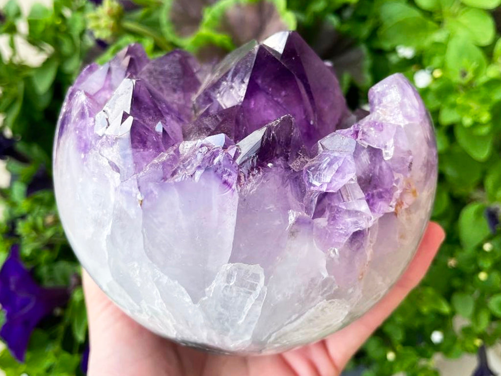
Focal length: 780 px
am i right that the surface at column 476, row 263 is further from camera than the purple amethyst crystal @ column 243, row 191 Yes.
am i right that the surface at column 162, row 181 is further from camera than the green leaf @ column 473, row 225 No.
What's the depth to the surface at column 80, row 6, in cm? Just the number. 41.8
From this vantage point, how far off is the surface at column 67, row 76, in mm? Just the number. 427
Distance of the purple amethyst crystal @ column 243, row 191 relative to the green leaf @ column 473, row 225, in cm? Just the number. 16.0
